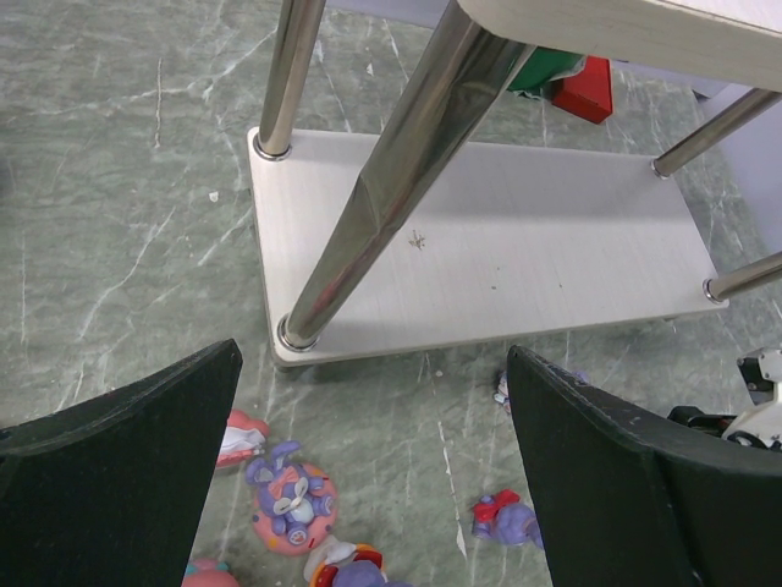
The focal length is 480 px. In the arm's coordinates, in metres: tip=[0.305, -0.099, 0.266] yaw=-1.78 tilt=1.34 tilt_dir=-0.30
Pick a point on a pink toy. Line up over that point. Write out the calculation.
Pink toy: pixel (295, 502)
Going straight down, the gripper lands at: (262, 451)
Offset right in the image ≈ 0.021 m
Offset up in the image ≈ -0.036 m
Image right, in the arm's axes = (cos(yaw), sin(yaw)) = (cos(-1.78), sin(-1.78)) = (-0.208, -0.978)
Image up, in the arm's axes = (-sin(yaw), cos(yaw)) = (0.978, -0.208)
Move = offset right × image right + offset up × image up = 0.021 × (-0.208, -0.978) + (-0.036) × (0.978, -0.208) = (-0.040, -0.013) m
New position = tip + move = (0.305, -0.099) + (-0.040, -0.013) = (0.265, -0.112) m
Length of the move = √((-0.040)² + (-0.013)²) = 0.042 m
Lined up to begin with (within 0.02 m)? 0.042 ≥ 0.02, so no
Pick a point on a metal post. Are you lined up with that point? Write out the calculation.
Metal post: pixel (466, 67)
Going straight down, the gripper lands at: (262, 451)
Offset right in the image ≈ 0.003 m
Offset up in the image ≈ 0.058 m
Image right, in the arm's axes = (cos(yaw), sin(yaw)) = (cos(-1.78), sin(-1.78)) = (-0.208, -0.978)
Image up, in the arm's axes = (-sin(yaw), cos(yaw)) = (0.978, -0.208)
Move = offset right × image right + offset up × image up = 0.003 × (-0.208, -0.978) + 0.058 × (0.978, -0.208) = (0.056, -0.015) m
New position = tip + move = (0.305, -0.099) + (0.056, -0.015) = (0.361, -0.114) m
Length of the move = √(0.056² + (-0.015)²) = 0.058 m
Lined up (within 0.02 m)? 0.058 ≥ 0.02, so no
